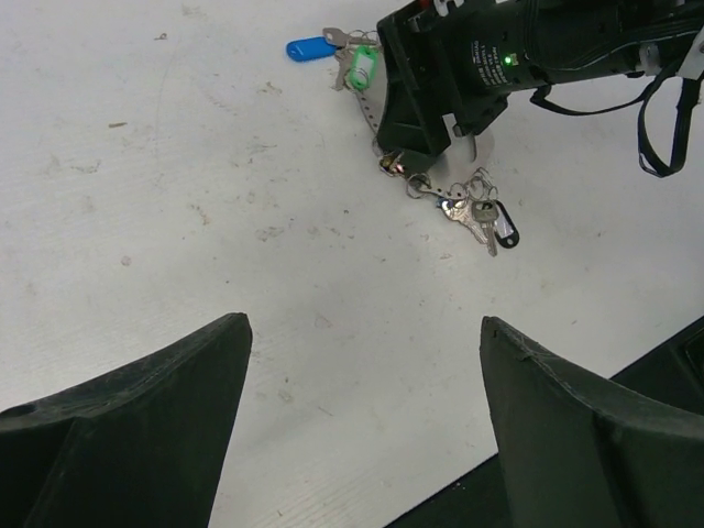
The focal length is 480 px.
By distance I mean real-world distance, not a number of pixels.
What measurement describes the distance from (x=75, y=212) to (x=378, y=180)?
0.229 metres

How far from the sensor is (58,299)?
0.320 meters

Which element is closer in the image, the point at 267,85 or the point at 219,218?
the point at 219,218

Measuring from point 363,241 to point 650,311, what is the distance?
28.9 centimetres

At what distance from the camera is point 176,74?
396mm

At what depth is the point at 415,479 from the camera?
335 mm

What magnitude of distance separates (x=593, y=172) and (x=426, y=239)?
0.706 feet

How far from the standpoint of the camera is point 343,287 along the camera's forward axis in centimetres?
37.0

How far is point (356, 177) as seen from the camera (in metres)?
0.406

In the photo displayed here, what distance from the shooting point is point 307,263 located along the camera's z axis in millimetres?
370

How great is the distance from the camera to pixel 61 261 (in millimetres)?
328

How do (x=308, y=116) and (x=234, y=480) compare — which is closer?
(x=234, y=480)

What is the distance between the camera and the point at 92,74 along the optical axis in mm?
378

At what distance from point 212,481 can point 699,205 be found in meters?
0.582

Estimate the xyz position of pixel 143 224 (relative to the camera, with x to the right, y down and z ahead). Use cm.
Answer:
(-14.9, -2.8, 34.9)

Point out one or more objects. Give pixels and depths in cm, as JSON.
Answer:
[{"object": "green tag", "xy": [361, 68], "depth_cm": 43.3}, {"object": "blue tag", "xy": [308, 50], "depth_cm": 43.4}]

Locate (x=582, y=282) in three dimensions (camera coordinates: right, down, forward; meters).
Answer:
(0.214, 0.017, 0.428)
